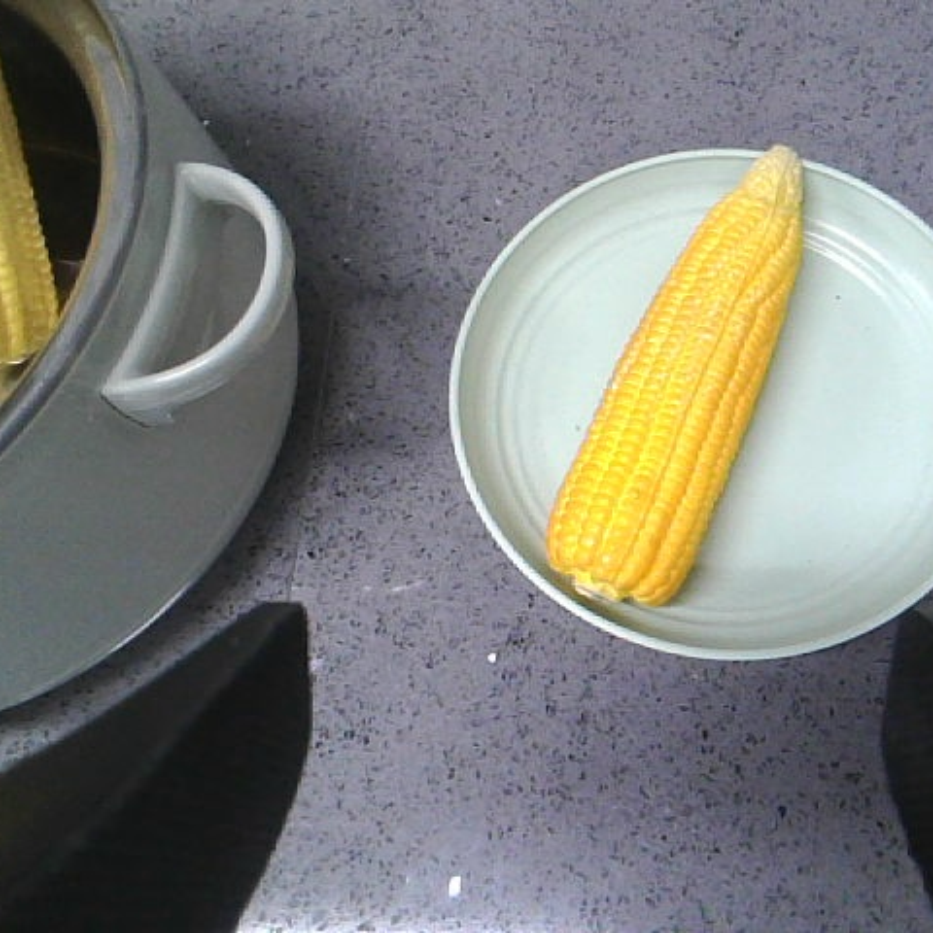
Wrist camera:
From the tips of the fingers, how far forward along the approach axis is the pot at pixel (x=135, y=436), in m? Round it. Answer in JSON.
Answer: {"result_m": 0.15}
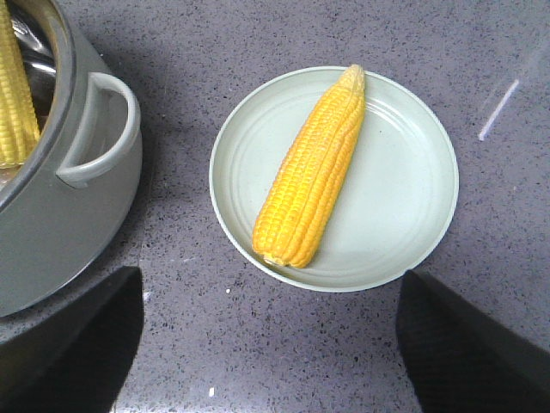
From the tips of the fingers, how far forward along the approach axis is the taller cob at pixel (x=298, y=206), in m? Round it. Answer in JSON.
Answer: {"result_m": 0.18}
